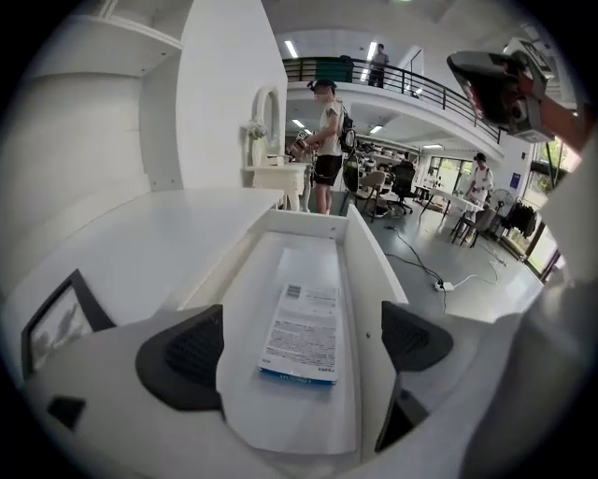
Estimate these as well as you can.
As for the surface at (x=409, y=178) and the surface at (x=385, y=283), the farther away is the surface at (x=409, y=178).
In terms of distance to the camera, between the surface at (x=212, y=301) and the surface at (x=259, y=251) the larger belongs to the surface at (x=259, y=251).
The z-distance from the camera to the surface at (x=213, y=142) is 68 centimeters.
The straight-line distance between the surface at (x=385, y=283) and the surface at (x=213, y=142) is 104 centimeters.
